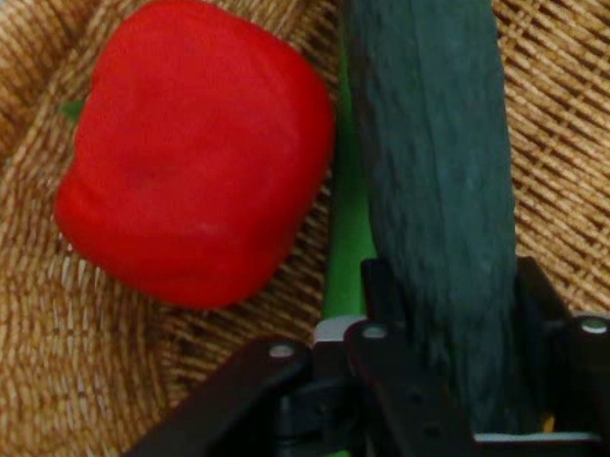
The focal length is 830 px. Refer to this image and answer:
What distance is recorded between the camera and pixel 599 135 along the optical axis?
10.13 inches

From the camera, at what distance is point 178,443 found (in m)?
0.117

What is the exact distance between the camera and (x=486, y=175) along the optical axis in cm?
17.5

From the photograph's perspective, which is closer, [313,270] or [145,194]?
[145,194]

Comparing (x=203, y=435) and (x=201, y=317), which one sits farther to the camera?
(x=201, y=317)

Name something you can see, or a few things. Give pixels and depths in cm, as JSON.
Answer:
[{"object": "cucumber", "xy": [435, 143], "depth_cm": 17.3}]

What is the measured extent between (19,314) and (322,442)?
11.5cm

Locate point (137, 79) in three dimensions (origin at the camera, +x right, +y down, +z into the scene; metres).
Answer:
(-0.040, -0.036, 0.198)

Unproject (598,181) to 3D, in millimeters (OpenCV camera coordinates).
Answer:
(90, -15, 255)

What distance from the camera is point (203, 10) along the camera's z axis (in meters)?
0.206

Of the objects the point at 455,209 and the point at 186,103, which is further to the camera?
the point at 186,103

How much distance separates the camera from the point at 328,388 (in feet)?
0.466

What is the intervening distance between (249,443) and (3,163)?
0.395 ft

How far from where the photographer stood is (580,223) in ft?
0.829

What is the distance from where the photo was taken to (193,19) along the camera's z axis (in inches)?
7.94

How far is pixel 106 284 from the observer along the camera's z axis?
250mm

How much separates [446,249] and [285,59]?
0.068 metres

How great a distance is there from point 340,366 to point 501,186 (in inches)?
2.27
